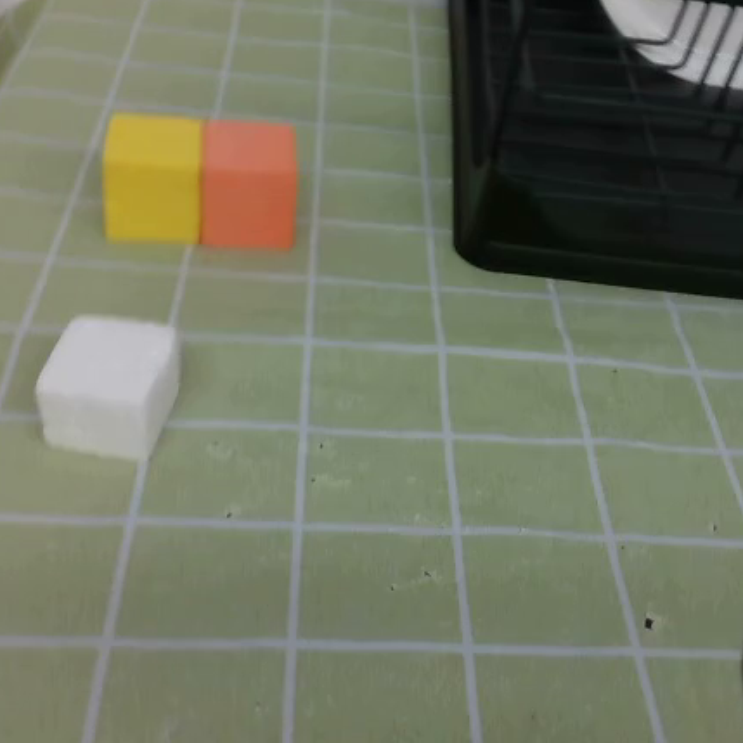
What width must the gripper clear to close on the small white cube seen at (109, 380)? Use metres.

Close to 0.041 metres.

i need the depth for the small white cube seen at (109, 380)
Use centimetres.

The depth is 32.0 centimetres.

